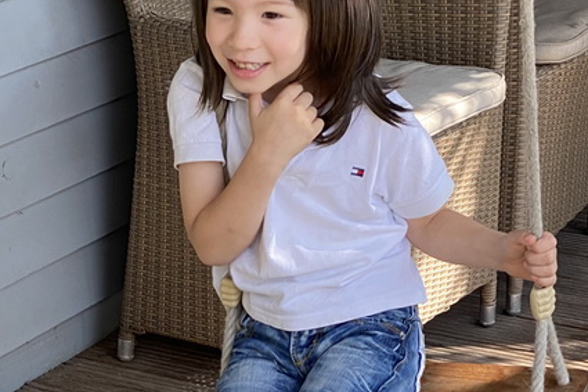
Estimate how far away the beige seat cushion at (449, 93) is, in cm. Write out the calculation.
Edges: (377, 72), (506, 86)
Real span ≈ 25.6 cm
Span in the image = √((506 − 377)² + (86 − 72)²) = 130 px
Focal length ≈ 1580 px
Depth = focal length × real span ÷ span in the image = 1580 × 25.6 ÷ 130 = 311.1 cm
